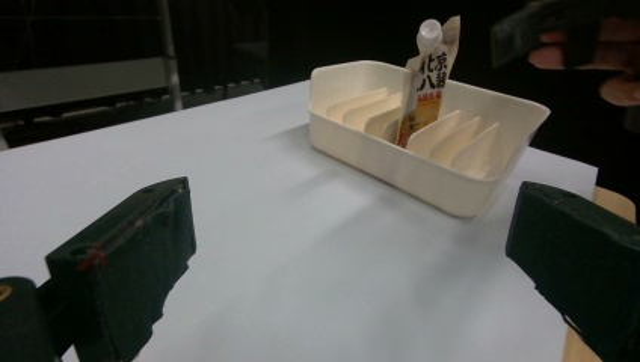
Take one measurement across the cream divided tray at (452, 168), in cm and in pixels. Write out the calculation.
Physical size ≈ 22.7 cm
Edge pixels: (310, 110), (514, 164)
Size in the image = √((514 - 310)² + (164 - 110)²) = 211 px
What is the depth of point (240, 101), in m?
0.540
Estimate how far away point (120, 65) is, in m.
1.565
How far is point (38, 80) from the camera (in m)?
1.398
